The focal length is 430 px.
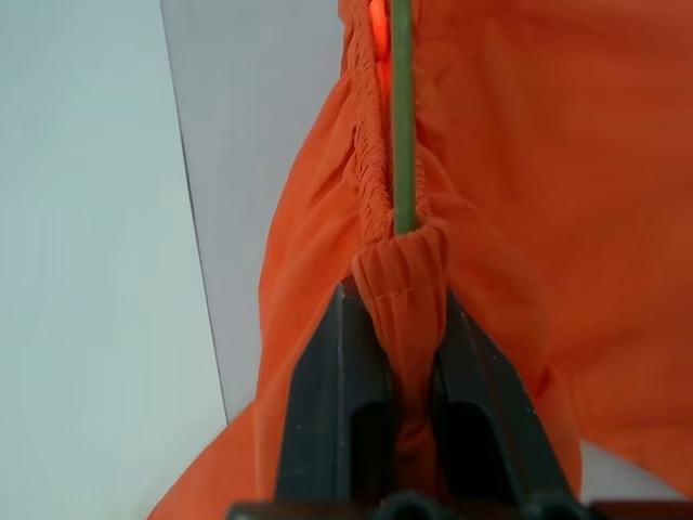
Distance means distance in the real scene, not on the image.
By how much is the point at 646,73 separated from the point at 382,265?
19.1 centimetres

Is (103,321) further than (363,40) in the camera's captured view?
Yes

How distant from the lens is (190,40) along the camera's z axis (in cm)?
33.5

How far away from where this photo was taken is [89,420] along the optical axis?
0.290 metres

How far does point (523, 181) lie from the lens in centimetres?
17.8

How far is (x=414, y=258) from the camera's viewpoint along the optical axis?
6.4 cm

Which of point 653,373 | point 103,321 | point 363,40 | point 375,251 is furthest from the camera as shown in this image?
point 103,321

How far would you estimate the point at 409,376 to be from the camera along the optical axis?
0.068 m

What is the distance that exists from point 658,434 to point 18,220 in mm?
463

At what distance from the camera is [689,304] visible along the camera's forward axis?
0.532 ft

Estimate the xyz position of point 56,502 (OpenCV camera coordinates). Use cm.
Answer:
(-19.5, 16.3, 28.6)

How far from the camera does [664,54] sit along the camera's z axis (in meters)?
0.183

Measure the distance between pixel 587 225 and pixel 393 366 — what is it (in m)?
0.141

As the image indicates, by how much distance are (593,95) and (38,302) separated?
0.397m

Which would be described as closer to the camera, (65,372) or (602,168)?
(602,168)

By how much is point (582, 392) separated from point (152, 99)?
0.349m

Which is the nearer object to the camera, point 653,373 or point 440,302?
point 440,302

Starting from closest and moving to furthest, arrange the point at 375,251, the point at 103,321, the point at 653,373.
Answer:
the point at 375,251 < the point at 653,373 < the point at 103,321

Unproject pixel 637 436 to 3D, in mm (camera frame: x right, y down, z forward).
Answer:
(111, 67, 160)

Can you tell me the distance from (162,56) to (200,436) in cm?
29.0

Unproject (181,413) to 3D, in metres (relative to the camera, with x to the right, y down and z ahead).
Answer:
(-0.102, 0.095, 0.265)

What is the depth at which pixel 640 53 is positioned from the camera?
7.29 inches

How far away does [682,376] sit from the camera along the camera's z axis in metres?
0.158
